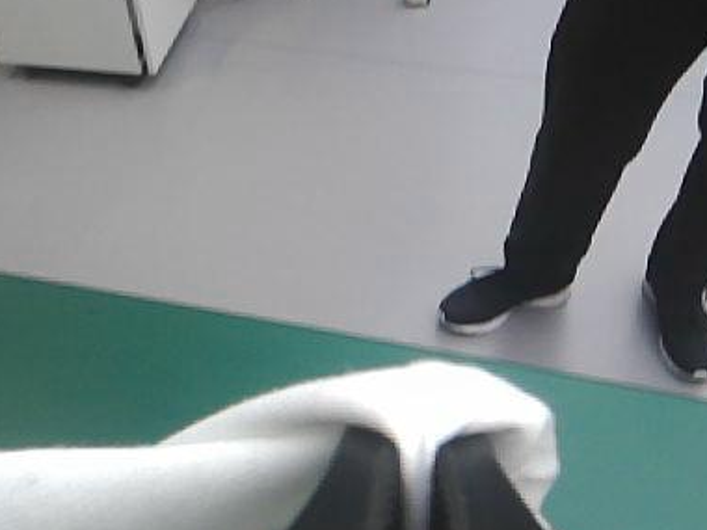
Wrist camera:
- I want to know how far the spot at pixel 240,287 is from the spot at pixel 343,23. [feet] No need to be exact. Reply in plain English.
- Straight line: 3 ft.
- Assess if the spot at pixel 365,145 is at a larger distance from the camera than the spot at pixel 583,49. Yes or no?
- Yes
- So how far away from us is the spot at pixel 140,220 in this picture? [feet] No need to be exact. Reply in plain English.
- Its depth is about 7 ft.
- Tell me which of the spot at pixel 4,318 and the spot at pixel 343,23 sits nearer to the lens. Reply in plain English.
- The closer one is the spot at pixel 4,318.
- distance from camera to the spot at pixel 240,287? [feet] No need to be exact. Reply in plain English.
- The camera is 6 ft from the spot at pixel 240,287.
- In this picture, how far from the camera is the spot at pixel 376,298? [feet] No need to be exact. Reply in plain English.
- The camera is 6 ft from the spot at pixel 376,298.
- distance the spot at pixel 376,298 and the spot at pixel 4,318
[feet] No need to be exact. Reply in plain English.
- 4 ft
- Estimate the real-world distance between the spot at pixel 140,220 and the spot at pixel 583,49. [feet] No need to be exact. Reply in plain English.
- About 4 ft.
